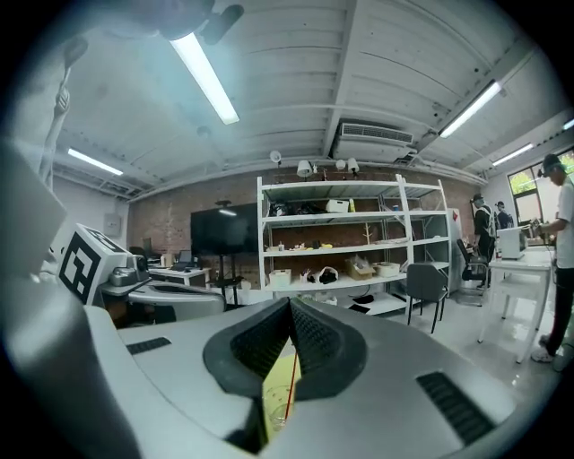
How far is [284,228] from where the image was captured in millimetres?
2313

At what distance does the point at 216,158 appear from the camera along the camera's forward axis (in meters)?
2.283

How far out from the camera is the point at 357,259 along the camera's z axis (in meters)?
1.734

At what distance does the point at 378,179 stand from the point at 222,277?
132.18 inches

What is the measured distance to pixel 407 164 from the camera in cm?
218.7

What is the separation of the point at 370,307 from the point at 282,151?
10.229ft

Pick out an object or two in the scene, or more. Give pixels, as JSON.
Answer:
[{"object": "red stick", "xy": [292, 380]}]

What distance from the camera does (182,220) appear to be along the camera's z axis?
248.5cm

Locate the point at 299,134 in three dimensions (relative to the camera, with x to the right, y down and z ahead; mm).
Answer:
(164, -1660, 2040)

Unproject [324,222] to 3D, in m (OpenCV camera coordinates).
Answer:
(0.581, -0.126, 2.227)

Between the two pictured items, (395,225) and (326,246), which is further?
(395,225)

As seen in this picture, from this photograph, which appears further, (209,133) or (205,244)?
(205,244)

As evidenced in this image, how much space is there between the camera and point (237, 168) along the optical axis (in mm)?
2406

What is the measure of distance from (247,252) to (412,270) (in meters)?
2.120

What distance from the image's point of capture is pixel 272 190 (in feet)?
5.791

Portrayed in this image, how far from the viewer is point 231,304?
217.0 centimetres

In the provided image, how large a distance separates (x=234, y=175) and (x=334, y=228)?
2.201m
